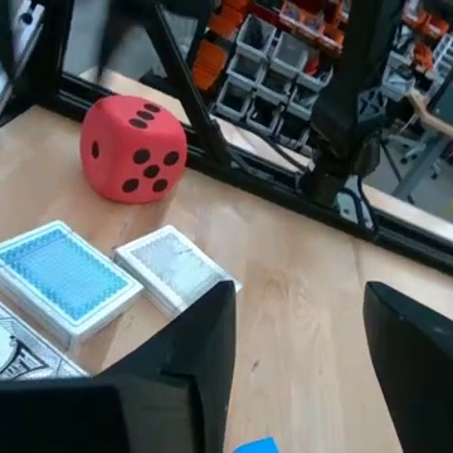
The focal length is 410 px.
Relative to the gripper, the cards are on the left.
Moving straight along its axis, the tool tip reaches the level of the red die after 26.6 cm.
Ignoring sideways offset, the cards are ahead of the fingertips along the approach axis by 16.1 cm.
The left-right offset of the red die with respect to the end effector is 12.8 cm to the left.
